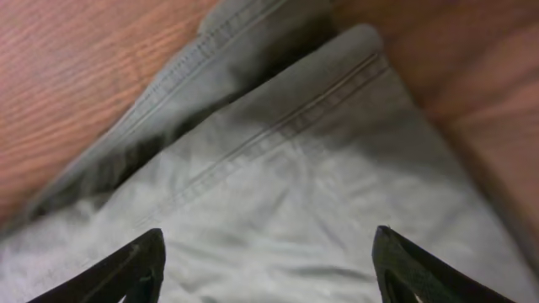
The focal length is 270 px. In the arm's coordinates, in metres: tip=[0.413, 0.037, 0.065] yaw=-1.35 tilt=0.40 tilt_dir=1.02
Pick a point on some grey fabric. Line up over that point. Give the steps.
Grey fabric: at (317, 162)
Where the gripper would land: (301, 193)
Error right in the picture ≈ 0.009 m
Error up in the picture ≈ 0.020 m
Picture right, in the arm's axes = (cos(yaw), sin(yaw)) = (cos(-1.35), sin(-1.35)) = (0.219, -0.976)
Picture up, in the arm's axes = (-sin(yaw), cos(yaw)) = (0.976, 0.219)
Move = error right × picture right + error up × picture up = 0.009 × (0.219, -0.976) + 0.020 × (0.976, 0.219) = (0.021, -0.004) m
New position = tip + move = (0.413, 0.037) + (0.021, -0.004) = (0.434, 0.033) m
Distance to move = √(0.021² + (-0.004)²) = 0.021 m
Lined up already (within 0.02 m)? 0.021 ≥ 0.02, so no
